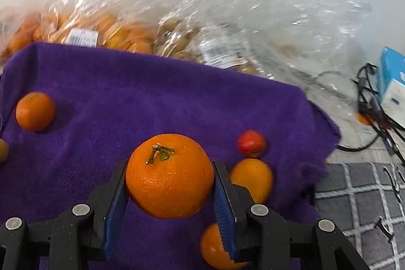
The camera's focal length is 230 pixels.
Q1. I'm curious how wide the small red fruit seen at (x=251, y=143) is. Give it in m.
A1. 0.022 metres.

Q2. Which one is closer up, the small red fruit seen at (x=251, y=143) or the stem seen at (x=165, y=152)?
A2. The stem.

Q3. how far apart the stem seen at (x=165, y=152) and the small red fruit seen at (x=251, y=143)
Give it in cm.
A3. 10.4 centimetres.

